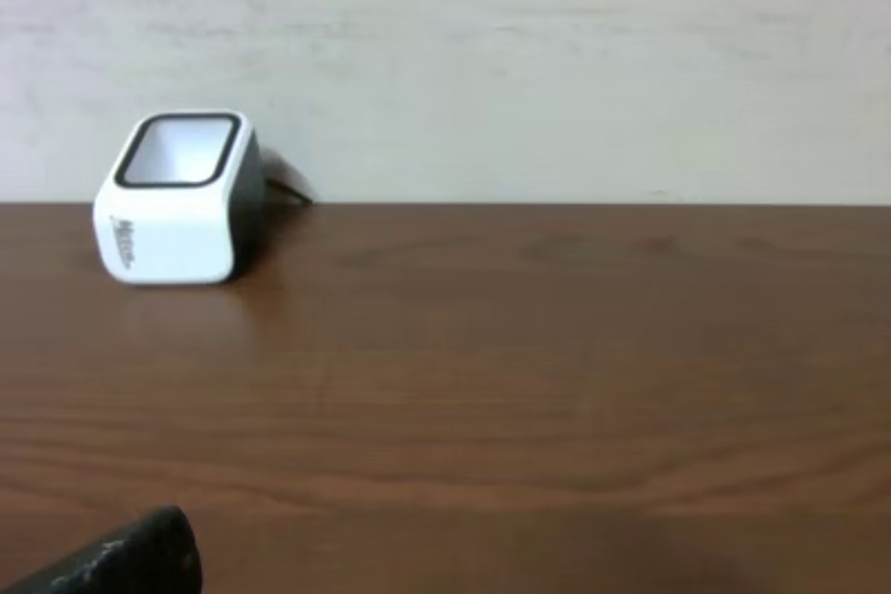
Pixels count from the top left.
Looking at the scanner at (x=178, y=200), how wide is it in centimetres? Roughly is fine. Tell me briefly.
Just about 11cm.
How far from the camera would you say the scanner at (x=178, y=200) is in centimetres? Roughly is fine. Answer in a sentence.
It's roughly 46cm from the lens.
